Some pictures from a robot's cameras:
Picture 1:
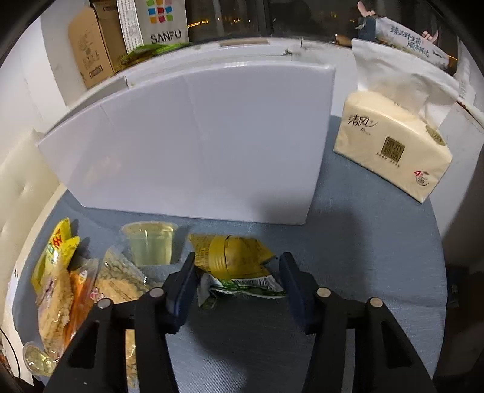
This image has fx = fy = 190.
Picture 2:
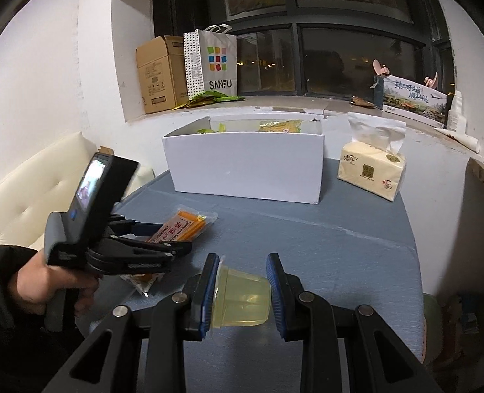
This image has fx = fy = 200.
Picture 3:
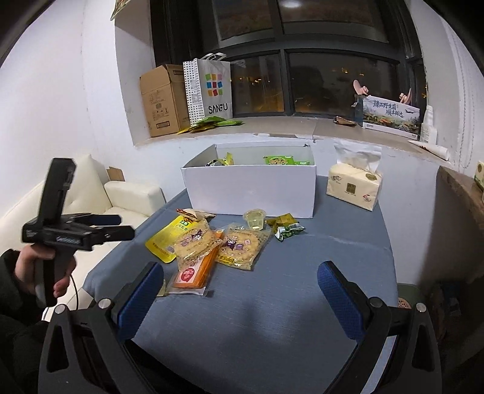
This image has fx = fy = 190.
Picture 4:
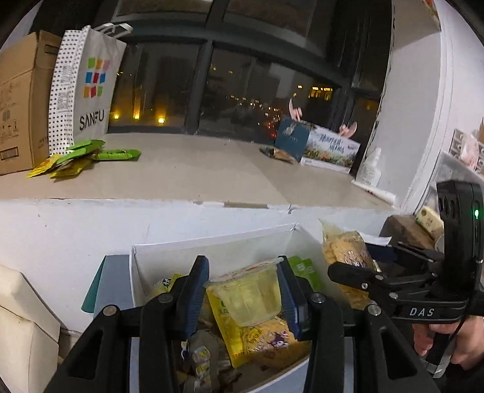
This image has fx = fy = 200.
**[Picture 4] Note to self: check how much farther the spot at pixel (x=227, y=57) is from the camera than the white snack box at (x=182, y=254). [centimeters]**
41.3

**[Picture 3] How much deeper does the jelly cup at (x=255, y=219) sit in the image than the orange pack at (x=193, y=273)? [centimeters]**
10.0

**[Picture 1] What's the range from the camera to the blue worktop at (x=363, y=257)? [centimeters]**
12.0

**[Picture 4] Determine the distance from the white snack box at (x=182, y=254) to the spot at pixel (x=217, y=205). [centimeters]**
11.6

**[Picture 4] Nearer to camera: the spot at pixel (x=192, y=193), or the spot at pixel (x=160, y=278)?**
spot at pixel (x=160, y=278)

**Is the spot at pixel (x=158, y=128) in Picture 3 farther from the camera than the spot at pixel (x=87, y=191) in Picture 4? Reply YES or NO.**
YES

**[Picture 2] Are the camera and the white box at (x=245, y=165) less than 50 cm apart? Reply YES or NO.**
YES

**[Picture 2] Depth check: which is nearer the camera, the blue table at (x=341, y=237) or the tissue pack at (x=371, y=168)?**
blue table

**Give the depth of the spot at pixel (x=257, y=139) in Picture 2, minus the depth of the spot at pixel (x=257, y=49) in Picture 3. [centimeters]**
-49.4

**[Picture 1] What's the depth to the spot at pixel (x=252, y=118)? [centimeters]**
7.5

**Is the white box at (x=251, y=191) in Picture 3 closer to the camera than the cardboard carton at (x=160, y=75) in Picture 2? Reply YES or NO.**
YES

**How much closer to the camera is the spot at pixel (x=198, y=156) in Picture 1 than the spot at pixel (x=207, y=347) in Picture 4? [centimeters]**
4.6

